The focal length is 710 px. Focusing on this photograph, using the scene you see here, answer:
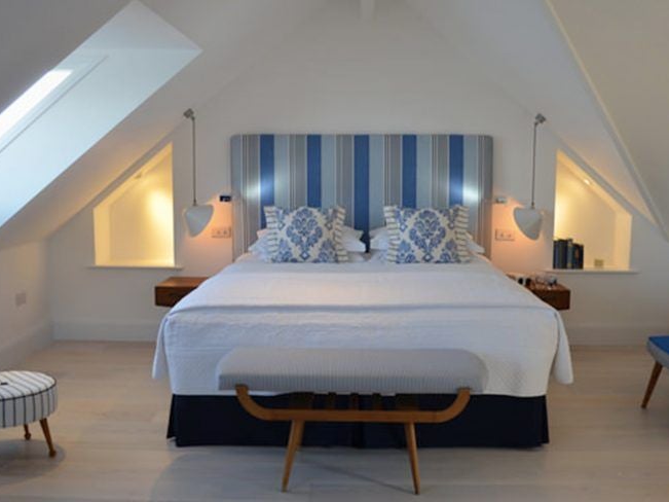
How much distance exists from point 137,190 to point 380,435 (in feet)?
10.1

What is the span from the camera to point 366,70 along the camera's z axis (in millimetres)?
4925

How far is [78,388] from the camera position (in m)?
4.07

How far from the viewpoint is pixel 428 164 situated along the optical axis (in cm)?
494

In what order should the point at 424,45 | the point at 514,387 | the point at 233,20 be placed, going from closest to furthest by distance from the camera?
the point at 514,387 < the point at 233,20 < the point at 424,45

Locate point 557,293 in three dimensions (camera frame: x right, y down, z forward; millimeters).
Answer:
(1385, 265, 4381)

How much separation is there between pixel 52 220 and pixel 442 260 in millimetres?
2539

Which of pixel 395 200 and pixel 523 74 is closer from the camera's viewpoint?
pixel 523 74

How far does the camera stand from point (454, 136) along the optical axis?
492 centimetres

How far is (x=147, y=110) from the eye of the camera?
4.12 metres

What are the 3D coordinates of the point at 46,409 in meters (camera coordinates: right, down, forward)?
(-1.22, 0.67, 3.05)

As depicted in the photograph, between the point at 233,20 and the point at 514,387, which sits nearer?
the point at 514,387

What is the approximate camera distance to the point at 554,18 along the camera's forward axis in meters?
3.06

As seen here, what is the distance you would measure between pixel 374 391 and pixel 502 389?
69cm

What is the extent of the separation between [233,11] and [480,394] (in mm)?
2297

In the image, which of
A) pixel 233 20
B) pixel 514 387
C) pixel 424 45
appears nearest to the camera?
pixel 514 387

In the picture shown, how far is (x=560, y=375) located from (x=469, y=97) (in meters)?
2.38

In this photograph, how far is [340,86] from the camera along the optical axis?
4.95 m

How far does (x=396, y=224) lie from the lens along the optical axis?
14.9 ft

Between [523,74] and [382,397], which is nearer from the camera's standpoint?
[382,397]

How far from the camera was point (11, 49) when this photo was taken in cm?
249

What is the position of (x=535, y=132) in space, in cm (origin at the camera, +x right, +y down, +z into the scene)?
(140, -82, 490)

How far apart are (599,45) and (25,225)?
11.0ft
